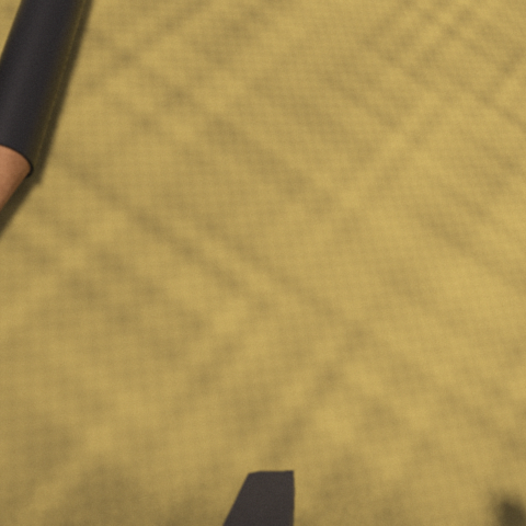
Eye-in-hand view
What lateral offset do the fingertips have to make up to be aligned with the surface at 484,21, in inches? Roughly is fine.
Right by 1 inch.
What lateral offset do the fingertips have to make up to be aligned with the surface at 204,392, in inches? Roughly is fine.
Left by 1 inch.
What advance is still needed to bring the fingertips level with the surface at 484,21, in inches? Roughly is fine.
Around 4 inches.
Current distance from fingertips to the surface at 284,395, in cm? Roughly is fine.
Around 2 centimetres.
